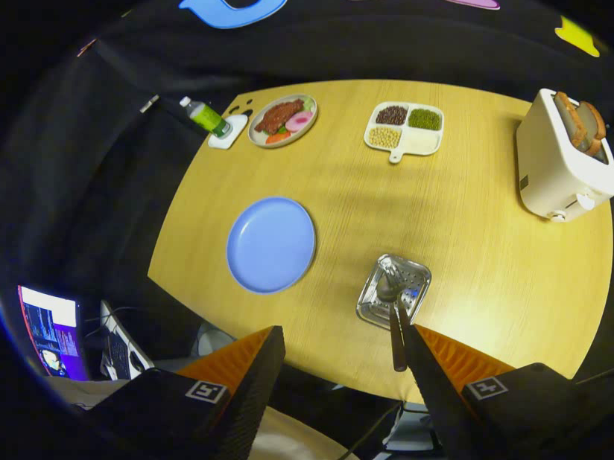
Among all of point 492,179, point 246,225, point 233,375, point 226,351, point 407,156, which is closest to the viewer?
point 233,375

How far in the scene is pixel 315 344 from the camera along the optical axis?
1.260 feet

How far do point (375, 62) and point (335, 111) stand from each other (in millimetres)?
220

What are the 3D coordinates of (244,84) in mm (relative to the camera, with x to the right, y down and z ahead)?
(-263, -623, 742)

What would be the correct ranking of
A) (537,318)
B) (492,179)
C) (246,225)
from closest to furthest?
(537,318)
(492,179)
(246,225)

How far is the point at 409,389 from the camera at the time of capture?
28.6 centimetres

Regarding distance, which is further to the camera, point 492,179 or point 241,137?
point 241,137

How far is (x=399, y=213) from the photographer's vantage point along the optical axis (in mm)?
396

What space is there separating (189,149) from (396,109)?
97.2cm

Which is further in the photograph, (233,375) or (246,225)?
(246,225)

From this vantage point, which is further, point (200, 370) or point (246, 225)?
point (246, 225)

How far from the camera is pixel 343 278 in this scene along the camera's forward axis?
1.313 ft

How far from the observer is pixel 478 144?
364 millimetres

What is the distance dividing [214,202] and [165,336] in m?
1.146

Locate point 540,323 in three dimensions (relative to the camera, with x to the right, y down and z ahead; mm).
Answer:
(353, 167, 217)

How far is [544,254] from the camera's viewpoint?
25.1 centimetres

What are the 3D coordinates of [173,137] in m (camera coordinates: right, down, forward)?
(-0.639, -0.491, 0.942)

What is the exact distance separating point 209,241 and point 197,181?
0.809 ft

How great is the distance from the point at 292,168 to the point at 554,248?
55.7cm

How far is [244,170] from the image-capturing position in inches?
23.79

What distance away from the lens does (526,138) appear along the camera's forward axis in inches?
10.02

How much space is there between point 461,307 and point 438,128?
1.270 ft

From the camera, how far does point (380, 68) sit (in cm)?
51.6
